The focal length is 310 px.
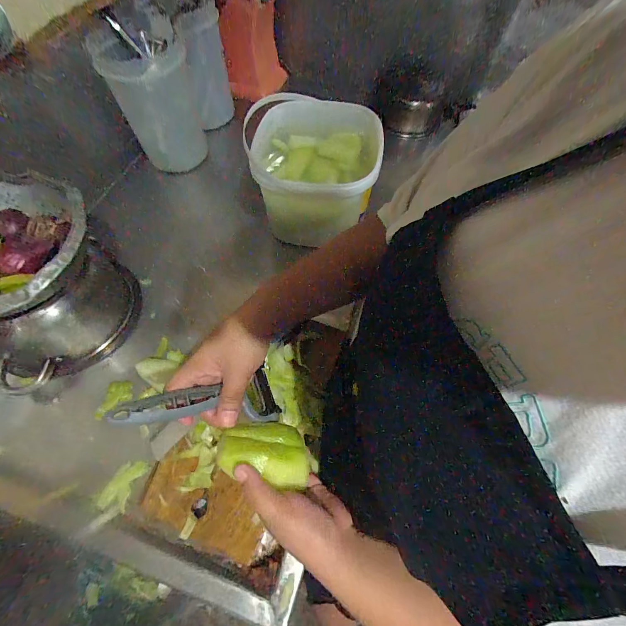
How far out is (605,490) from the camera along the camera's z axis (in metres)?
0.14

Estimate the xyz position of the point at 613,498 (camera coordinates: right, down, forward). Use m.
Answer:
(0.129, 0.080, 0.134)

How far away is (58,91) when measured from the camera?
1.731 feet

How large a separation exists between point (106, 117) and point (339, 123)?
1.453 feet

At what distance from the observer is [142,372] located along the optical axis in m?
0.48

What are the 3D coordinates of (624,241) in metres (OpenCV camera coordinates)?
(0.148, -0.034, 0.147)

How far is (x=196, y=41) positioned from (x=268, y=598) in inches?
41.32

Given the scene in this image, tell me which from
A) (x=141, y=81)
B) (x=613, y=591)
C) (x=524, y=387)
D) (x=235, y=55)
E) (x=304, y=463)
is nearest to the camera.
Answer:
(x=613, y=591)

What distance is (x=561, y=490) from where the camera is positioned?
0.14 metres

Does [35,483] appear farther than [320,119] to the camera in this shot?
No

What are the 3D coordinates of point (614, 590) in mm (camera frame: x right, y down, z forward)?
(114, 104, 117)

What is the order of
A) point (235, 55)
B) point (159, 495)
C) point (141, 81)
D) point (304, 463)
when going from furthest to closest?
point (235, 55) > point (141, 81) > point (159, 495) > point (304, 463)

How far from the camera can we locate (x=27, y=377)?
499mm

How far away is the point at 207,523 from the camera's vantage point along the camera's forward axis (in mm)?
392

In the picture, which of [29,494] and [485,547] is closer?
[485,547]

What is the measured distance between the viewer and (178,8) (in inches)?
24.79

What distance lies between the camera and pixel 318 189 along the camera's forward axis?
0.49 metres

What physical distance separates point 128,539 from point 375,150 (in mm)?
713

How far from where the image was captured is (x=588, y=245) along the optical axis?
0.509 ft

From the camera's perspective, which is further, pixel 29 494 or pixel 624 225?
pixel 29 494

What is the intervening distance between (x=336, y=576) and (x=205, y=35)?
96.2cm

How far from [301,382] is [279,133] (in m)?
0.46

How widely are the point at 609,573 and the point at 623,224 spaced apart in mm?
148
